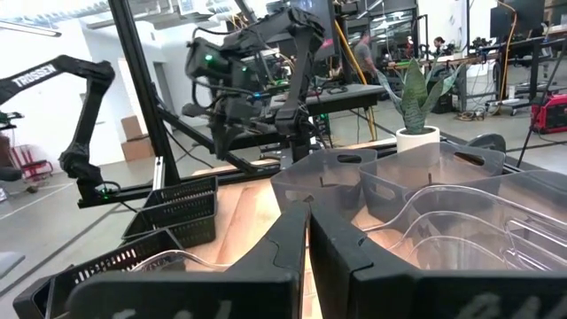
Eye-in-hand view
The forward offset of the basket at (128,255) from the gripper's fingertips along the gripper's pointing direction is 260 mm.
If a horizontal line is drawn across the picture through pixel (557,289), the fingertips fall above it.
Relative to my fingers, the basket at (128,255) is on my left.
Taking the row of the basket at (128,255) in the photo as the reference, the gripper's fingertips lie above it.
